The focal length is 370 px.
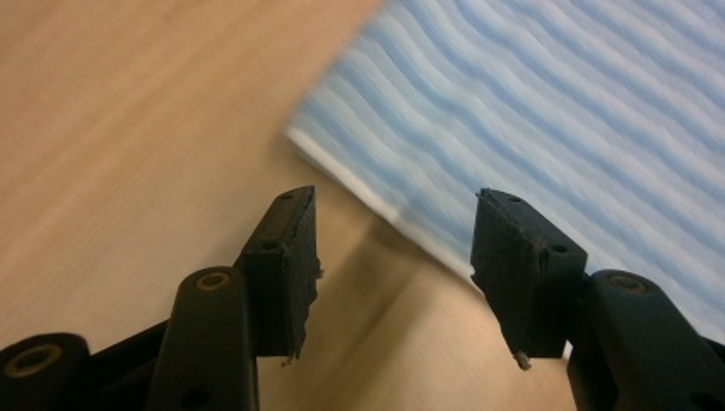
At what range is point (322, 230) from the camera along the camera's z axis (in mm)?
143

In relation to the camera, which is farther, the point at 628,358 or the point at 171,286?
the point at 171,286

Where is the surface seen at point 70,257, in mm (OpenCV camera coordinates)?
(-109, 19, 138)

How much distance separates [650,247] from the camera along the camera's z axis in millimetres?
147

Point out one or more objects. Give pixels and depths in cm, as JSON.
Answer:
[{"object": "towel", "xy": [556, 110], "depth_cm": 15.5}]

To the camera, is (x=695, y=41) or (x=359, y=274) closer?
(x=359, y=274)

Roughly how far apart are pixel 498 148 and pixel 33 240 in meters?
0.183

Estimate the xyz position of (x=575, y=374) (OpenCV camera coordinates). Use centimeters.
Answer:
(4.1, 3.2, 7.1)

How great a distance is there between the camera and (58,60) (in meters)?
0.151

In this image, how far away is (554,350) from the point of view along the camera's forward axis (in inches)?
3.03

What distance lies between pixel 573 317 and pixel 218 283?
0.071 metres

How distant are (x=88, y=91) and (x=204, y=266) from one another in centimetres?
8.7

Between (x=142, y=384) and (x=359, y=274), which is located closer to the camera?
(x=142, y=384)

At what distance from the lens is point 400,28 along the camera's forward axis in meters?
0.159

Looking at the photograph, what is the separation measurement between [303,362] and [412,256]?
5.6 cm

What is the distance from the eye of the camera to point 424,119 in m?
0.152

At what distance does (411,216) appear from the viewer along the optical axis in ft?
0.475

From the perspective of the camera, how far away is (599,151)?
6.01 inches
